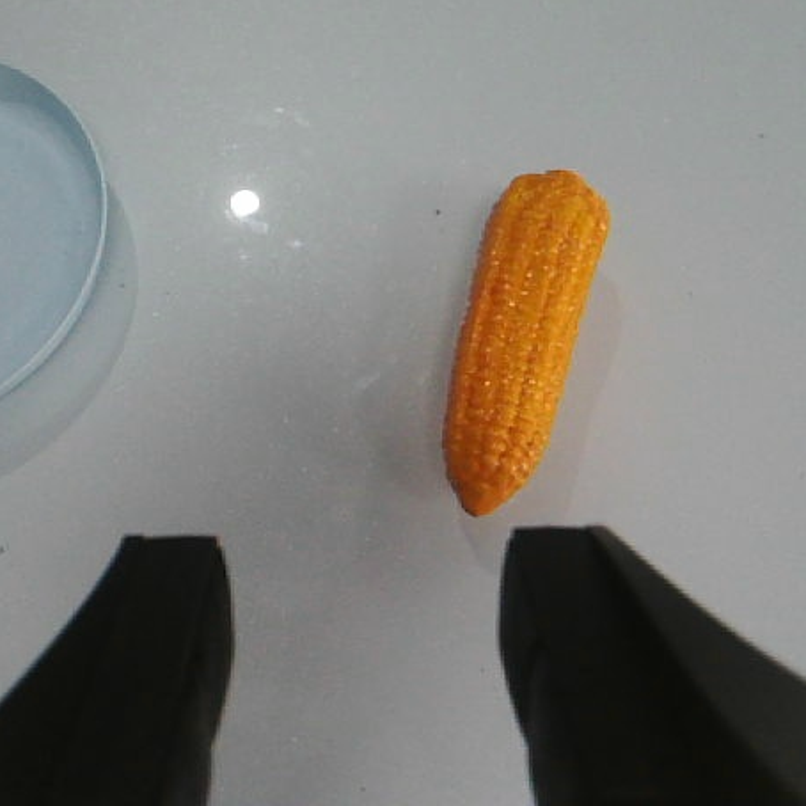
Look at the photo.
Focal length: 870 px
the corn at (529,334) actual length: 135 mm
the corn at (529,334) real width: 42 mm
